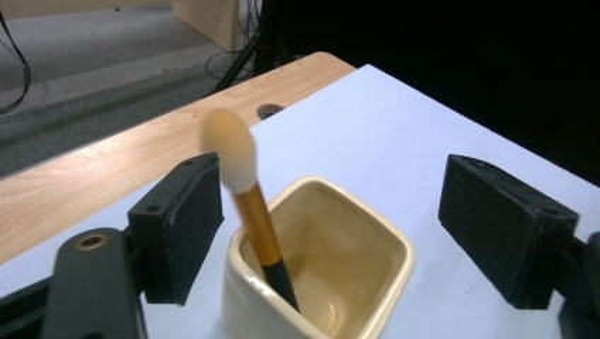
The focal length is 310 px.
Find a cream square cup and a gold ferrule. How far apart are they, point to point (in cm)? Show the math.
Cream square cup: at (348, 252), depth ≈ 21.1 cm
Gold ferrule: at (248, 199), depth ≈ 14.5 cm
Offset in the image plane ≈ 7.2 cm
Depth offset = 21.1 - 14.5 = 6.6 cm
Distance = √(offset in the image plane² + depth offset²) = √(7.2² + 6.6²) = 9.8 cm
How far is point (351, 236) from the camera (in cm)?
20.2
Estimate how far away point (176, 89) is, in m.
1.51
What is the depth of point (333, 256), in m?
0.23
